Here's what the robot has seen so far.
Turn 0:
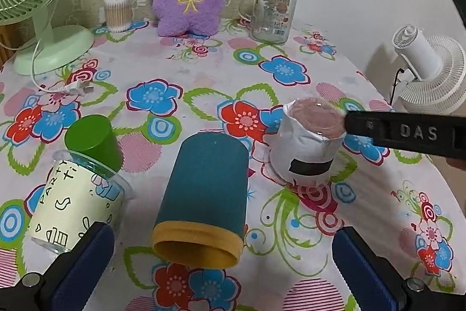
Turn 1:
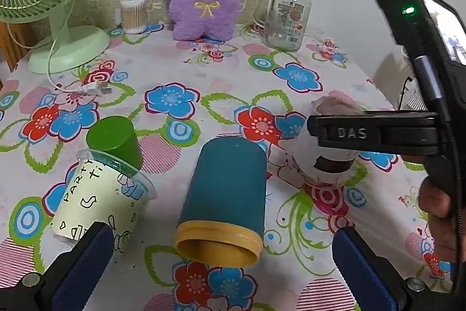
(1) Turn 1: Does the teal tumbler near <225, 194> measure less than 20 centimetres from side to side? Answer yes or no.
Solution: yes
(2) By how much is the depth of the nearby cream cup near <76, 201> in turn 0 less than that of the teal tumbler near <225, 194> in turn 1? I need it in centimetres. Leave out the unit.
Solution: 3.3
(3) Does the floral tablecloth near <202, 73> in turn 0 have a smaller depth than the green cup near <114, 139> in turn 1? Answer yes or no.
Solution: no
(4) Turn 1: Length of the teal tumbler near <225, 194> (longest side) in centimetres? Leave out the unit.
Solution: 11.4
